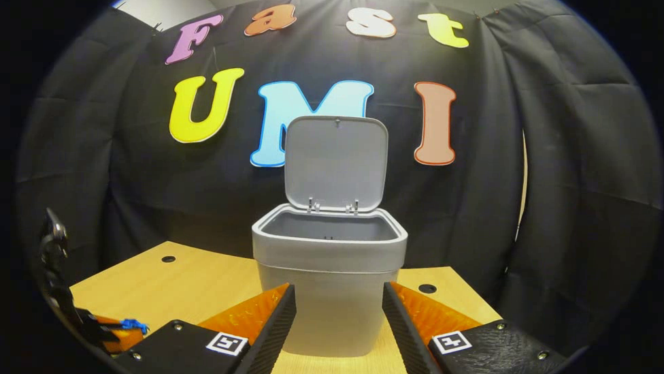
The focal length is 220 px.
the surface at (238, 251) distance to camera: 65.9 centimetres.
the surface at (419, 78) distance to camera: 56.6 centimetres.
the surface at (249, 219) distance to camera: 63.1 centimetres.
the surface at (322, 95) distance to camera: 57.8 centimetres.
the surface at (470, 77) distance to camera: 55.9 centimetres.
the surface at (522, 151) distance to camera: 54.8 centimetres.
